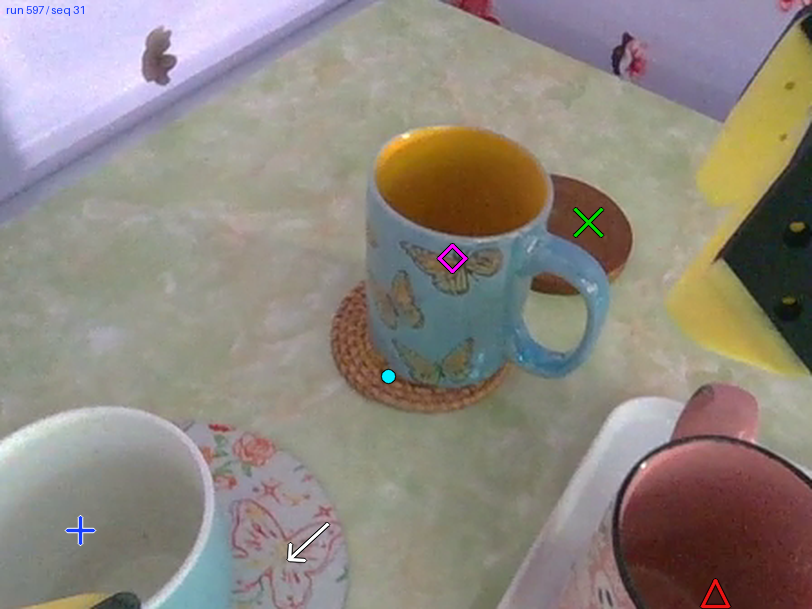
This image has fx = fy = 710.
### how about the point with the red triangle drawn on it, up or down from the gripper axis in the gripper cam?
down

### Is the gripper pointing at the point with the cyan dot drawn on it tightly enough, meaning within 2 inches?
no

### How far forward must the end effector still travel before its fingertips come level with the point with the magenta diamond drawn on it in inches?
8.9

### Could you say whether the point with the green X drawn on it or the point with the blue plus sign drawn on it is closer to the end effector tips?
point with the blue plus sign drawn on it

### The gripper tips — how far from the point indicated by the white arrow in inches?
10.2

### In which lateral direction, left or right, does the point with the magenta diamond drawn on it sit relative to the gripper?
left

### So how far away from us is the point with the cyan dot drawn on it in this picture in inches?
15.6

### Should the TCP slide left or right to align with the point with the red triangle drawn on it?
right

